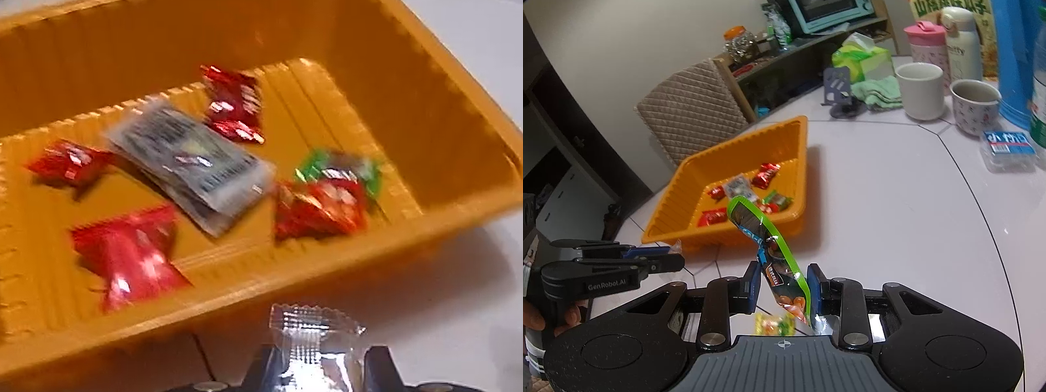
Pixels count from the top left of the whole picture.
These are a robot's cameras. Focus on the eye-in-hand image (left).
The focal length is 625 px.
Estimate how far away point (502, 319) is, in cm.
29.2
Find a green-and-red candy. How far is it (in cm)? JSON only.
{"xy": [333, 190], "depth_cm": 30.2}
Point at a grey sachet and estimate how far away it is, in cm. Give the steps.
Position in the image: (191, 161)
Edges: (161, 190), (215, 133)
Size in the image = sqrt((215 - 161)^2 + (190 - 133)^2) = 79 px
Physical size ≈ 4.0 cm
Distance from the camera = focal length * physical size / size in the image = 625 * 4.0 / 79 = 31.6 cm
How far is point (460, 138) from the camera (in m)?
0.297
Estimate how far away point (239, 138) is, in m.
0.340
